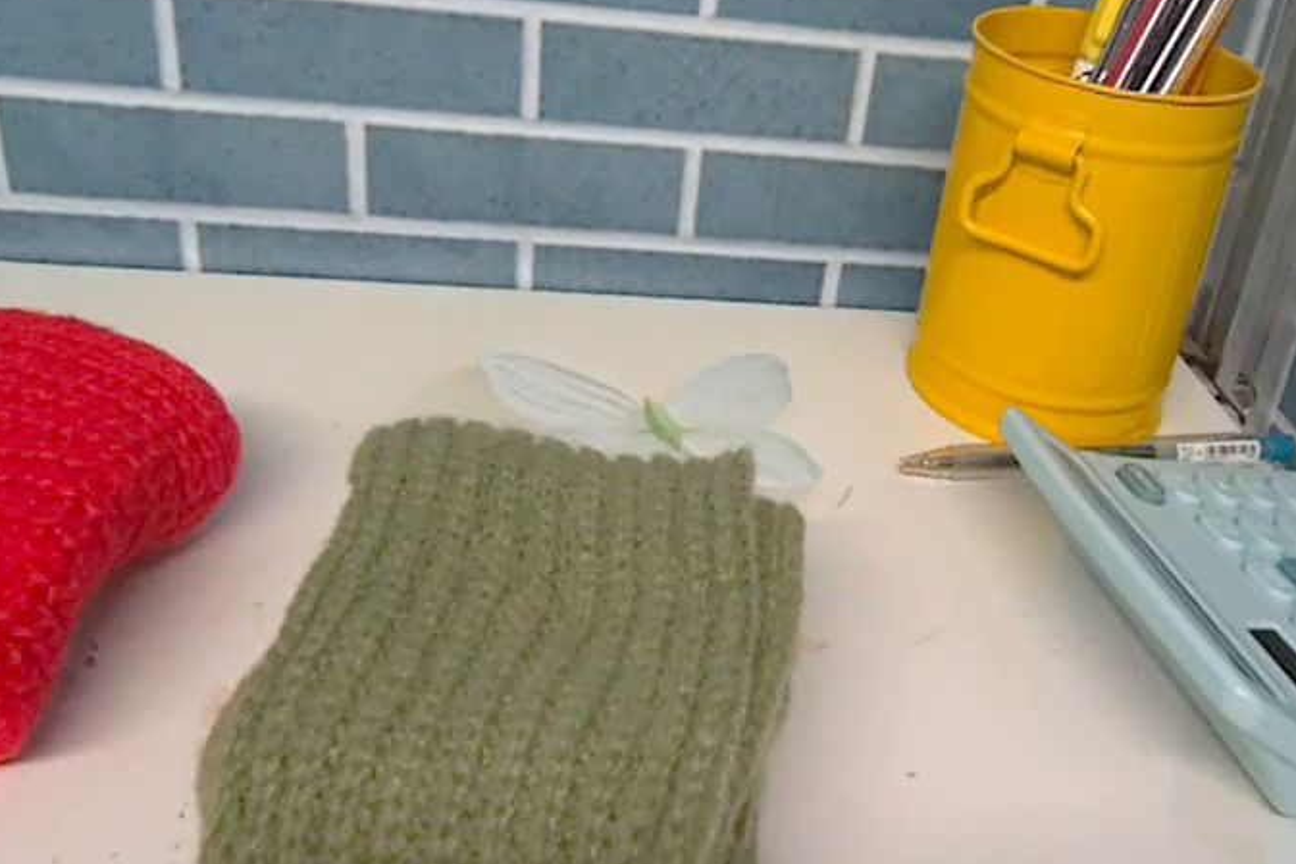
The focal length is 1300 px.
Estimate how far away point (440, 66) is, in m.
0.478
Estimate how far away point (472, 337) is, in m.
0.454
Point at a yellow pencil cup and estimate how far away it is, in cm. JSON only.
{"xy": [1083, 174], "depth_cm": 39.7}
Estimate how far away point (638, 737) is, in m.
0.238
